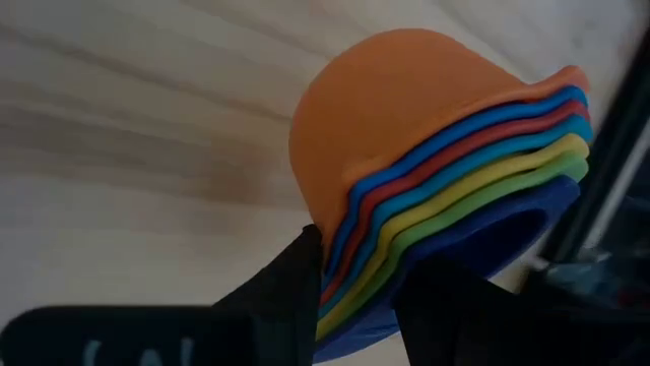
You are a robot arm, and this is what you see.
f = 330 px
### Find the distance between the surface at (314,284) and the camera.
~3.2 in

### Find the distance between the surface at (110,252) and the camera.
~6.0 in

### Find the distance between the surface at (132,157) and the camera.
~5.7 in

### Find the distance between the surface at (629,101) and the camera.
~15.2 in

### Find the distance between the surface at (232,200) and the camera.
~7.0 in

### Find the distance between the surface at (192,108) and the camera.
~5.9 in

